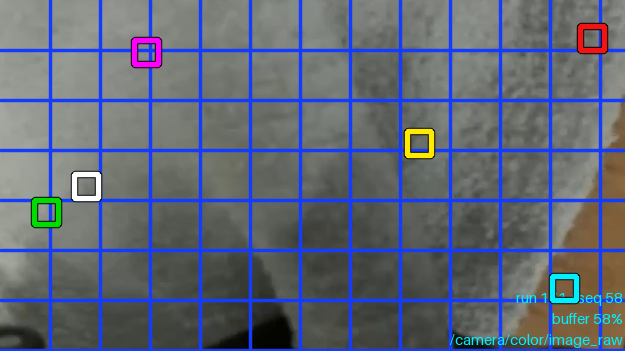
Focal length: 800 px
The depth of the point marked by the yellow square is 0.149m.
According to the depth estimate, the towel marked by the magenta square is 0.135m from the camera.
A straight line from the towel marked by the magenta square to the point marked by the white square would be 0.028m long.
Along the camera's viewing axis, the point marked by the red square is 0.148m out.
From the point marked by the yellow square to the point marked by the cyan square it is 0.071m.
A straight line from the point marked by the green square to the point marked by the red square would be 0.102m long.
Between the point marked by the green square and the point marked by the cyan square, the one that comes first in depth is the point marked by the green square.
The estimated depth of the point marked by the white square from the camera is 0.144m.
